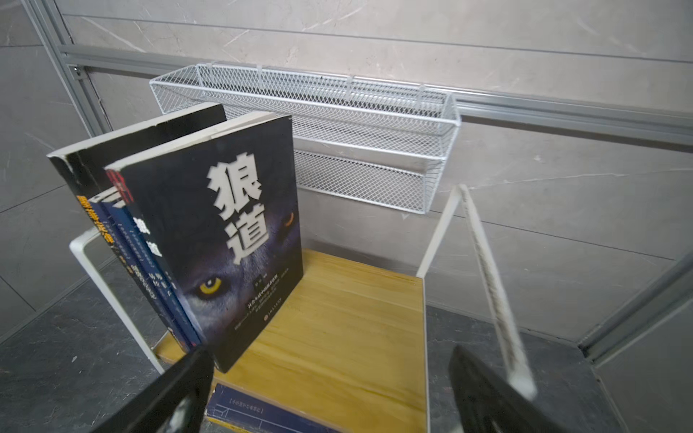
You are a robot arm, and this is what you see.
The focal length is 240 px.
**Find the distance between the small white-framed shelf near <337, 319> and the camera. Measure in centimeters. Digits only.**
31

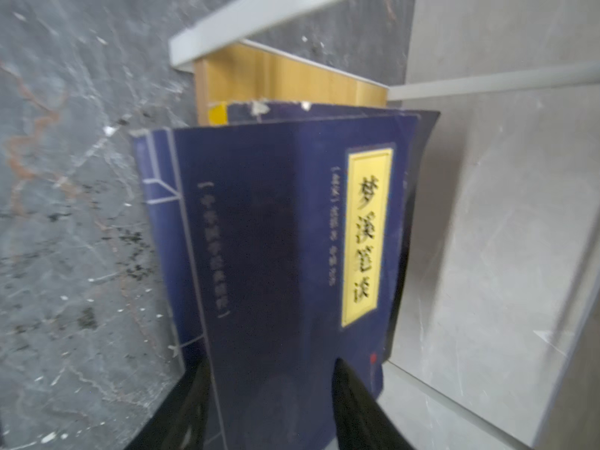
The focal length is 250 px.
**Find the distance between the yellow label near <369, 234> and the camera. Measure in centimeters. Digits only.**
15

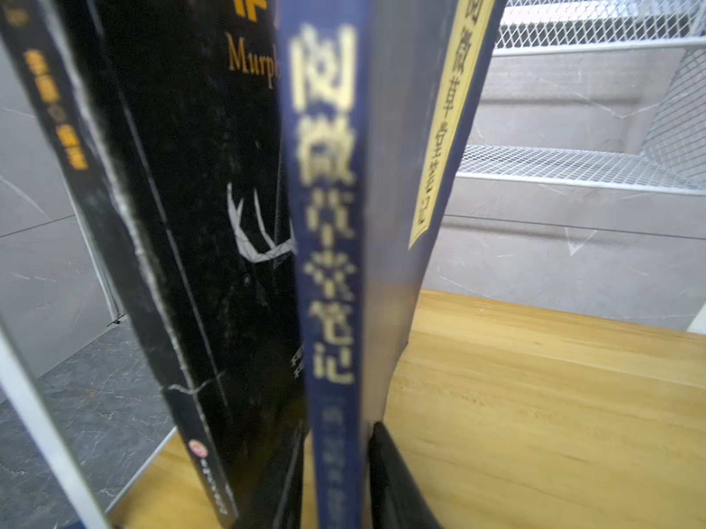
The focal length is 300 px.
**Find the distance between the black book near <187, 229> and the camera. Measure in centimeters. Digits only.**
7

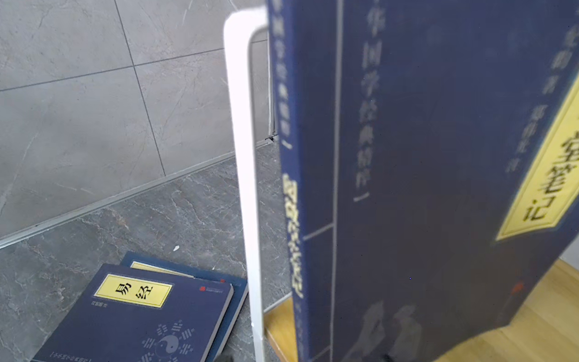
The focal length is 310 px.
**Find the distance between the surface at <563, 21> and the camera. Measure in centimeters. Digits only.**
7

